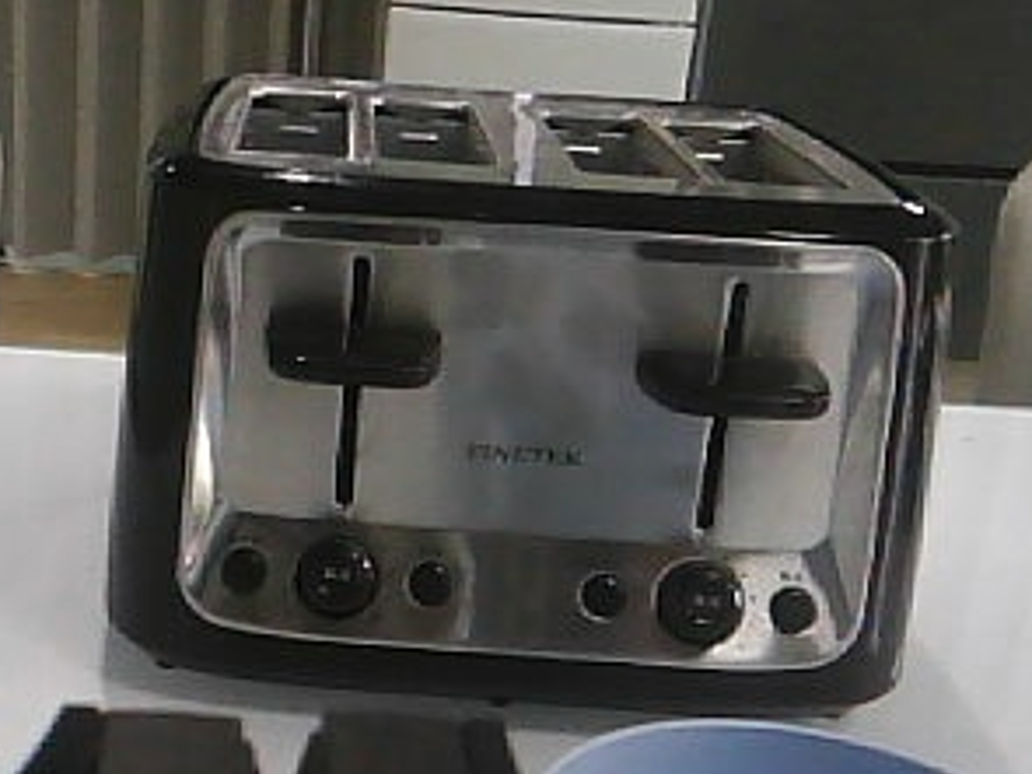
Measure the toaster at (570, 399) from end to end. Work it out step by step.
Physical size ≈ 25.0 cm
Endpoints: (126, 365), (928, 427)
Apparent size = √((928 − 126)² + (427 − 365)²) = 804 px
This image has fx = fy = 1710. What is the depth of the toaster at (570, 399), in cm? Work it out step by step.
Depth = focal length × physical size / apparent size = 1710 × 25.0 / 804 = 53.2 cm
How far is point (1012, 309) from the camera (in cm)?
169.2
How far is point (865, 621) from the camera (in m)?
0.550
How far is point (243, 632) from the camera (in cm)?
55.2
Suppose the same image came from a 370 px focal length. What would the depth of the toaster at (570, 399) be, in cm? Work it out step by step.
Depth = focal length × physical size / apparent size = 370 × 25.0 / 804 = 11.5 cm
